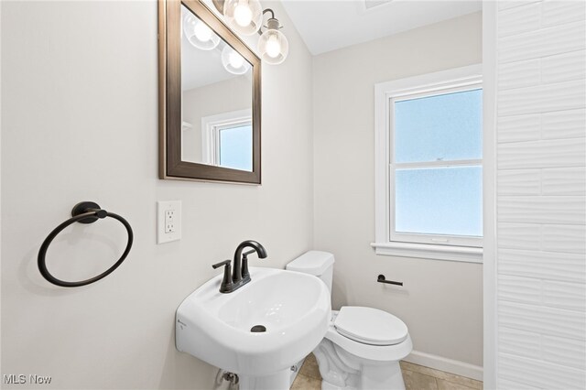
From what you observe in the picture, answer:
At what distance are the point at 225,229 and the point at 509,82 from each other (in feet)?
3.67

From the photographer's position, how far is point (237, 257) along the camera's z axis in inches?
37.9

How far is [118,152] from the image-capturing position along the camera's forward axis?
0.64m

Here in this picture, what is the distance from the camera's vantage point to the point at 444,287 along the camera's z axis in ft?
5.44

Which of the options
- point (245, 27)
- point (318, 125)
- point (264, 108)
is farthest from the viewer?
point (318, 125)

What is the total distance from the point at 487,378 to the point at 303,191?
1331mm

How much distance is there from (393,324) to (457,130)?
1.31 meters

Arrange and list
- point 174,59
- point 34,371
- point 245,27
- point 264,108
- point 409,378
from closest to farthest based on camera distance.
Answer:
point 34,371, point 174,59, point 245,27, point 264,108, point 409,378

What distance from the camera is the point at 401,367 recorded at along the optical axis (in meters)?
1.70

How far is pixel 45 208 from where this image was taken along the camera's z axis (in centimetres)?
51

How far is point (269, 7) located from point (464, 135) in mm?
1455

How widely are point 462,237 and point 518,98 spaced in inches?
44.1

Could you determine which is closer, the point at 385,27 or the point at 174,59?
the point at 174,59

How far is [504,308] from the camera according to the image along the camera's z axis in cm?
82

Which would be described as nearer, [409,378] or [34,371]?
[34,371]

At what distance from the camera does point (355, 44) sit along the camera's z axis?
1914 millimetres

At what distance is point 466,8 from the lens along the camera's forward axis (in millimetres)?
1561

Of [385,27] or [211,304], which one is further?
[385,27]

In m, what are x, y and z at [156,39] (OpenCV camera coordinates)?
(-0.40, -0.46, 0.74)

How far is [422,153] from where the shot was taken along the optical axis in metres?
1.78

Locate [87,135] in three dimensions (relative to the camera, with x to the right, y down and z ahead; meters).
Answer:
(-0.47, -0.14, 0.58)

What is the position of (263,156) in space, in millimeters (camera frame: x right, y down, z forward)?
(-156, -204, 1317)

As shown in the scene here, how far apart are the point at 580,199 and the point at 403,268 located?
45.3 inches
